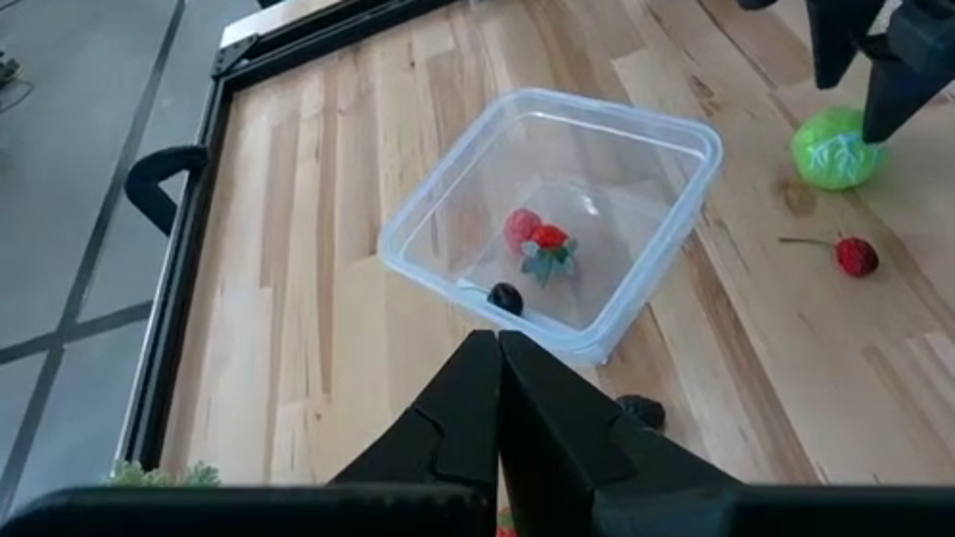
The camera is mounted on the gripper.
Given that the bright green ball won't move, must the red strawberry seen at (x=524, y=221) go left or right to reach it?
Right.
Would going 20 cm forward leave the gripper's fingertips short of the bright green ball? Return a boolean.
True
